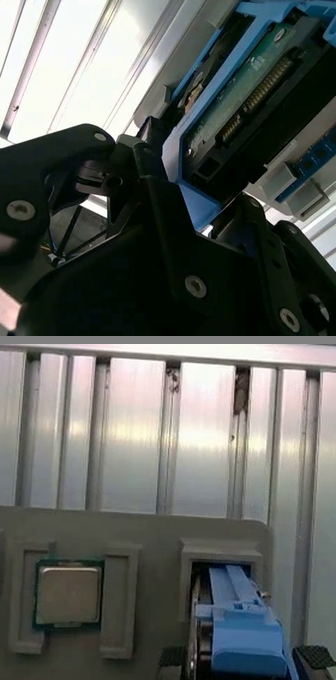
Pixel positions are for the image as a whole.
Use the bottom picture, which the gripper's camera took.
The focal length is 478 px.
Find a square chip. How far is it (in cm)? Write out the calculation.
Position in the image: (67, 593)
Edge pixels: (67, 627), (70, 562)
Size in the image = √((70 - 67)² + (627 - 562)²) = 65 px
Physical size ≈ 3.4 cm
Depth = focal length · physical size / size in the image = 478 · 3.4 / 65 = 25.0 cm
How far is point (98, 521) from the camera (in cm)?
25.9
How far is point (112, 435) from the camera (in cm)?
27.0
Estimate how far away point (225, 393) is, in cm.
27.2
